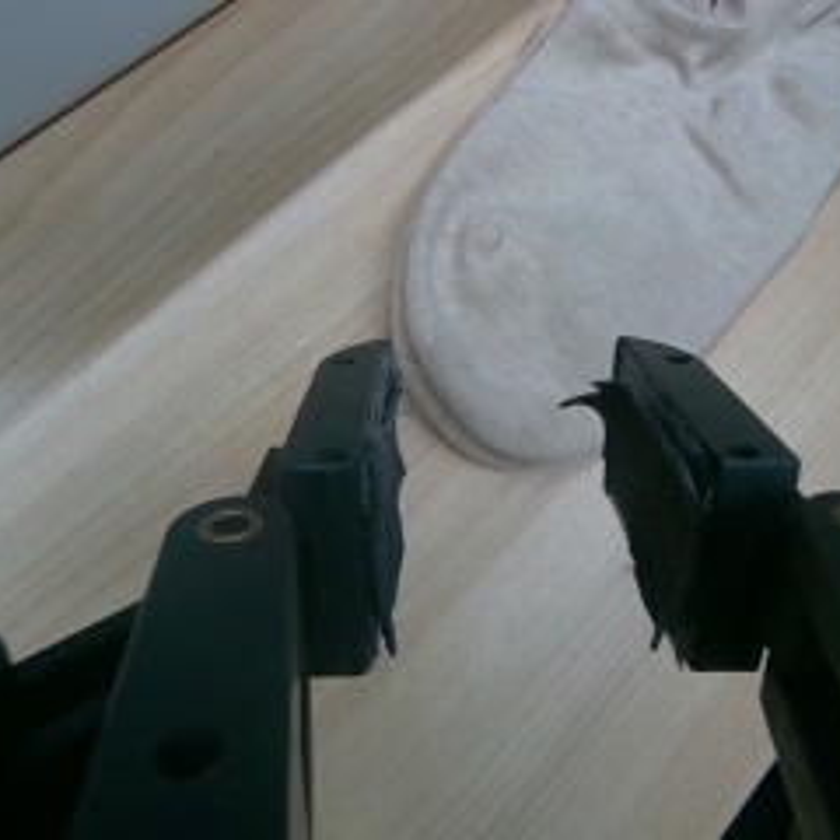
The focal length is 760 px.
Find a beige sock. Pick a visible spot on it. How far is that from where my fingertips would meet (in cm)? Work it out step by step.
Where the fingertips would meet: pixel (485, 387), depth ≈ 10.8 cm
Beige sock: pixel (628, 187), depth ≈ 19.7 cm
Ahead = object depth - fingertip depth = 19.7 - 10.8 = 8.9 cm
Right of the fingertips ≈ 4.1 cm
Down from the fingertips ≈ -5.6 cm
Straight-line distance = √(ahead² + right² + down²) = √(8.9² + 4.1² + (-5.6)²) = 11.3 cm
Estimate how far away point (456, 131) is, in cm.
18.8
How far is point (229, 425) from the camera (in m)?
0.16
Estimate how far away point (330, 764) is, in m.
0.16
